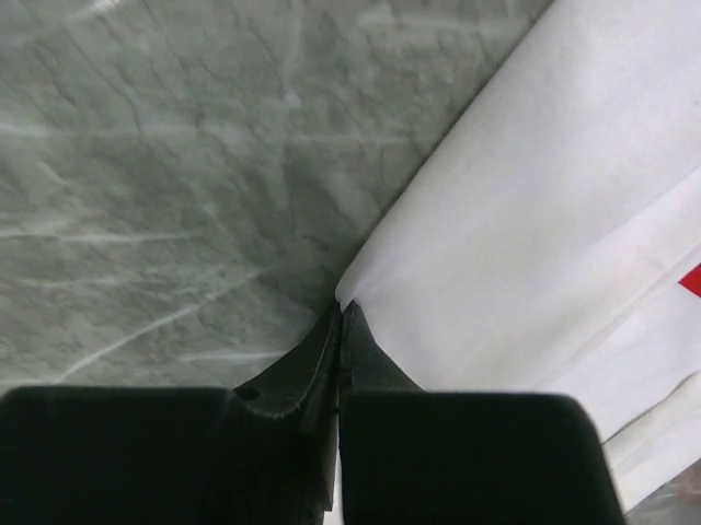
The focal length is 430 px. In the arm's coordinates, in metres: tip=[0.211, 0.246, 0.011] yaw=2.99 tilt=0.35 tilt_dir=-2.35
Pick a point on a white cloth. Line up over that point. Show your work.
White cloth: at (507, 276)
Spot straight below the gripper: (343, 311)
Offset right in the picture ≈ 0.061 m
Offset up in the picture ≈ 0.005 m
Picture right, in the arm's axes = (cos(yaw), sin(yaw)) = (cos(2.99), sin(2.99)) = (-0.989, 0.151)
Picture up, in the arm's axes = (-sin(yaw), cos(yaw)) = (-0.151, -0.989)
Move = offset right × picture right + offset up × picture up = 0.061 × (-0.989, 0.151) + 0.005 × (-0.151, -0.989) = (-0.061, 0.004) m
New position = tip + move = (0.211, 0.246) + (-0.061, 0.004) = (0.150, 0.250) m
Distance to move = √((-0.061)² + 0.004²) = 0.061 m
Lined up before the move (within 0.02 m)? 0.061 ≥ 0.02, so no
